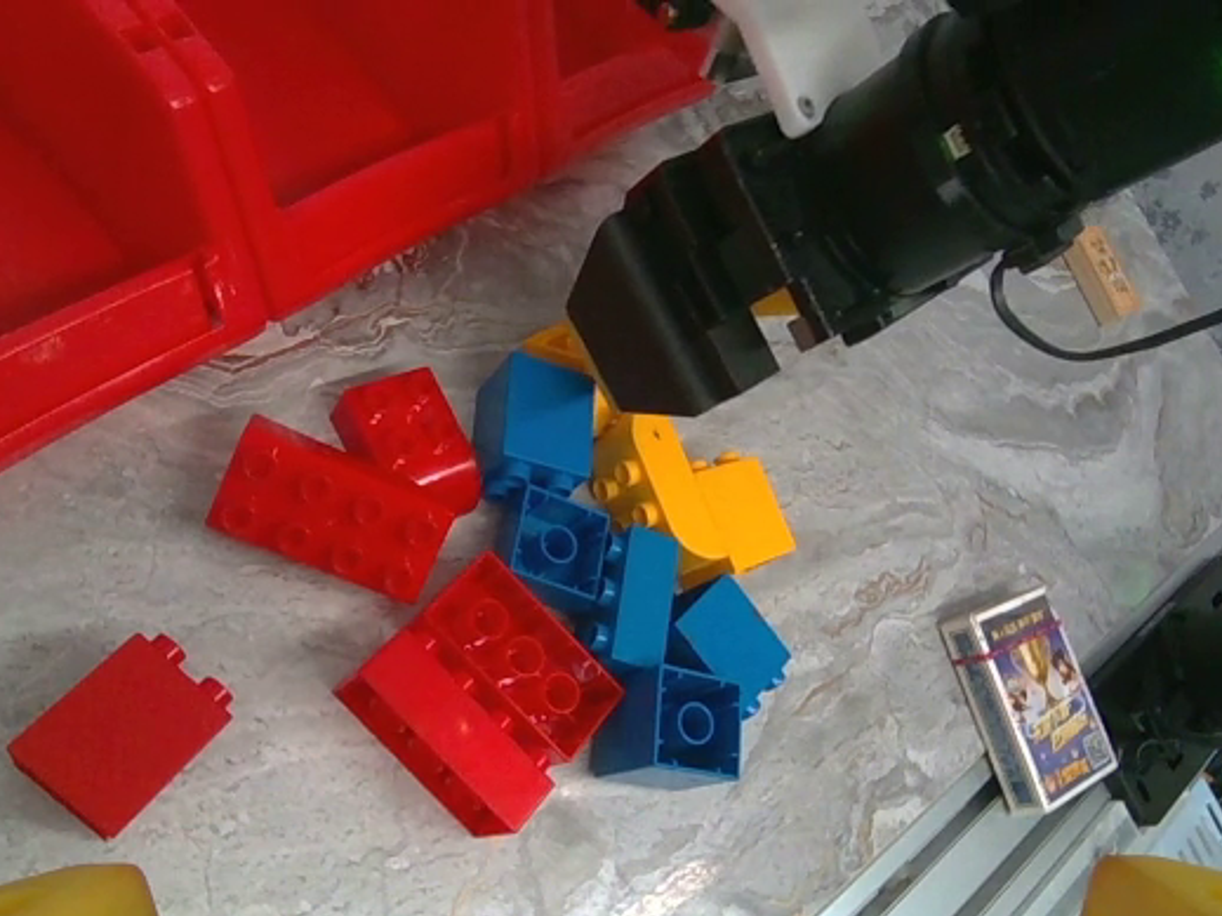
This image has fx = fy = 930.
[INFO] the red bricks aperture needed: 6 centimeters
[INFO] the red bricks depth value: 27 centimeters
